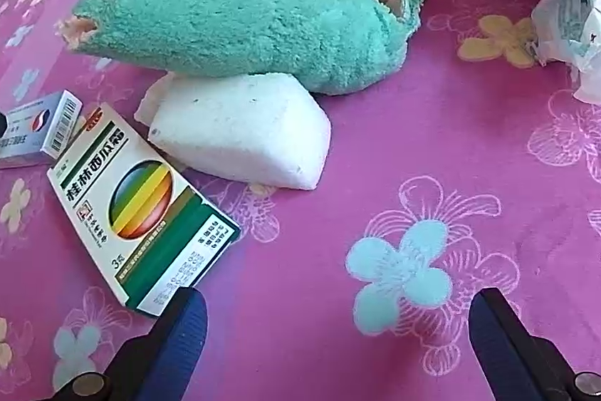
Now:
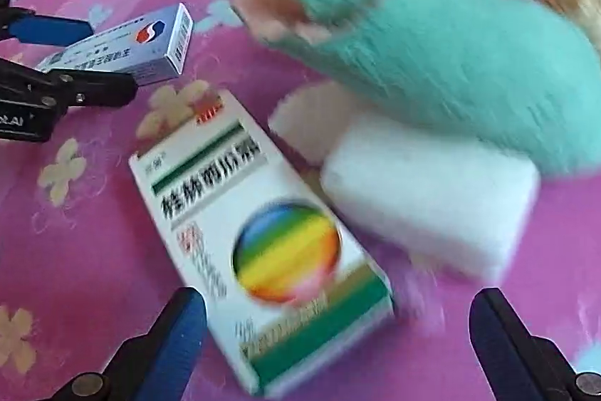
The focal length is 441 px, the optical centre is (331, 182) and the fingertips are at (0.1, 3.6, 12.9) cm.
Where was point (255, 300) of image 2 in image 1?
[122, 240]
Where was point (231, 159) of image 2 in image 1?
[107, 147]
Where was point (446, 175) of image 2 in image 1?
[223, 107]
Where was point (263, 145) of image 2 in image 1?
[126, 131]
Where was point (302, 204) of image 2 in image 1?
[149, 162]
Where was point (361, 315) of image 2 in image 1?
[197, 232]
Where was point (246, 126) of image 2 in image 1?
[116, 122]
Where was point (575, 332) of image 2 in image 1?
[399, 219]
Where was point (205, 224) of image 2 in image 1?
[92, 198]
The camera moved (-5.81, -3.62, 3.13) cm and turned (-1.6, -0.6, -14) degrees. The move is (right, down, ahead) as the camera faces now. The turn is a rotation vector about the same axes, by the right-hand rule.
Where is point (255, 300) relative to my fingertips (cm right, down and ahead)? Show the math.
Same point in image 1: (122, 240)
Lens distortion: too large to triangulate
Depth by eye: about 12.3 cm
Right of the camera = (x - centre x) * depth / focal length = (255 - 331) * 12.3 / 441 = -2.1 cm
Down from the camera = (y - centre y) * depth / focal length = (300 - 182) * 12.3 / 441 = 3.3 cm
From the fingertips = (right, down, depth) - fingertips = (-2.1, 3.3, 12.3) - (0.1, 3.6, 12.9) = (-2.2, -0.3, -0.6) cm
Between the fingers? maybe
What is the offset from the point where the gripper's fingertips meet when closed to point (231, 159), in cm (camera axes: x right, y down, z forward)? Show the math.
Same point in image 1: (107, 147)
Lens distortion: too large to triangulate
Depth by eye: about 15.0 cm
Right of the camera = (x - centre x) * depth / focal length = (231 - 331) * 15.0 / 441 = -3.4 cm
Down from the camera = (y - centre y) * depth / focal length = (159 - 182) * 15.0 / 441 = -0.8 cm
From the fingertips = (right, down, depth) - fingertips = (-3.4, -0.8, 15.0) - (0.1, 3.6, 12.9) = (-3.5, -4.4, 2.1) cm
Between the fingers? no
